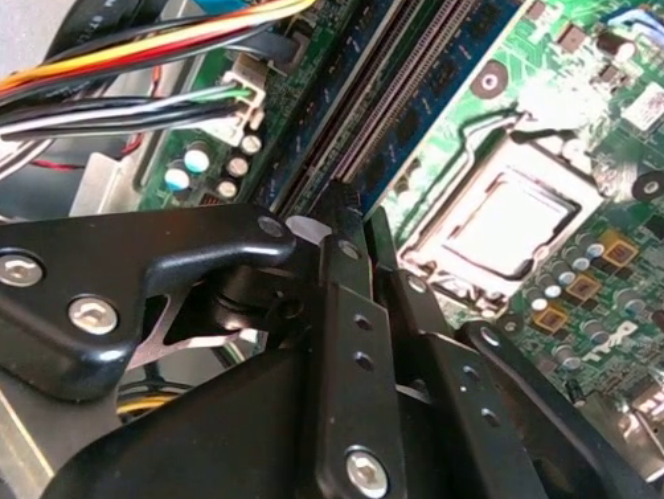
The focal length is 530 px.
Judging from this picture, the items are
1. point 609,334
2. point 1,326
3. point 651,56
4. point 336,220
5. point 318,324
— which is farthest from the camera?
point 609,334

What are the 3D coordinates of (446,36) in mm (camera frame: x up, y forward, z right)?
(61, 151, 33)

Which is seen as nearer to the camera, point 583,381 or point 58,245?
point 58,245

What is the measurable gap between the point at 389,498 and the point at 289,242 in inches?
2.61

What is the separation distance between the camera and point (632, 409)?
9.89 inches

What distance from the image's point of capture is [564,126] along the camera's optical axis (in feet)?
0.57

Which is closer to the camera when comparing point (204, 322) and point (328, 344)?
point (328, 344)

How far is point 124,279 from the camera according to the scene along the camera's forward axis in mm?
81

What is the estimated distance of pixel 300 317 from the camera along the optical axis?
0.10 meters

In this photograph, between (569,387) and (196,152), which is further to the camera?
(569,387)

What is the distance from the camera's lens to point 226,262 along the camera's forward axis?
10.5 centimetres

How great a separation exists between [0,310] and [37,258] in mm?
12

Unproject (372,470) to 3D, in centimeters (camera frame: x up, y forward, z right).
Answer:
(-2.8, 6.7, 0.5)

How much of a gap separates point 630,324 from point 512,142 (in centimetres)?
10.9

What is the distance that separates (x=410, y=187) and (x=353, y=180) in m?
0.02

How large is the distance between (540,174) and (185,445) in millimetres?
153

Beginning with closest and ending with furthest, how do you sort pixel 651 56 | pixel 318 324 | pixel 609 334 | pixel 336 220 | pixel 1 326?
pixel 1 326 < pixel 318 324 < pixel 336 220 < pixel 651 56 < pixel 609 334

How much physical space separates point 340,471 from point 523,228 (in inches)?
5.80

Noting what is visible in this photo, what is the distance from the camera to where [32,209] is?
0.19m

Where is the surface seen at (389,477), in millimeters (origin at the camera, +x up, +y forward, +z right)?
(-29, 67, 7)

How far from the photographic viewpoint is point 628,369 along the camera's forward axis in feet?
0.80

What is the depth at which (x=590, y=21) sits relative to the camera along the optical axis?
0.515ft

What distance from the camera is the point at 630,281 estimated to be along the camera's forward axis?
21.2 cm
